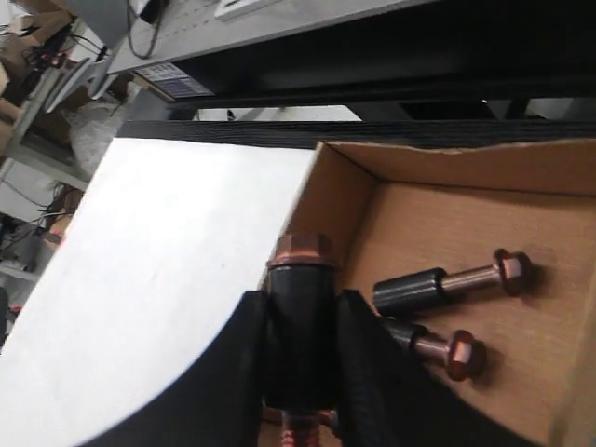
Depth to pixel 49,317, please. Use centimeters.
57.8 cm
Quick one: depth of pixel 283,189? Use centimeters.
36.4 cm
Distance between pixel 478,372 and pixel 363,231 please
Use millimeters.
117 mm
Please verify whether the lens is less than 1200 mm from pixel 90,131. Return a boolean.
false
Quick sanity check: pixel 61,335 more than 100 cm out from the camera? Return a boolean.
false
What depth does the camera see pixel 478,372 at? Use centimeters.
21.0 cm
